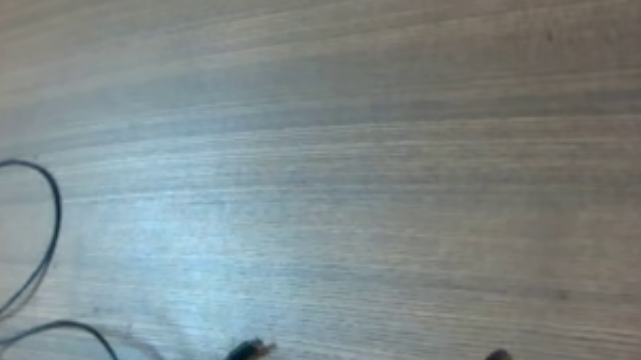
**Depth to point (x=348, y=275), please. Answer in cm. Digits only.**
42.7

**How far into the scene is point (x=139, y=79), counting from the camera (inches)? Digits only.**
21.6

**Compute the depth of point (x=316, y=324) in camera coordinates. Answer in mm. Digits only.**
426

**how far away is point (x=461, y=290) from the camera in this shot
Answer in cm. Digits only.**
39.7

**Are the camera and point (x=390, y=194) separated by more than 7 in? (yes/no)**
Yes

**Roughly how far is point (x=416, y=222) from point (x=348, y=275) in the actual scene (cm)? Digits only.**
5.2

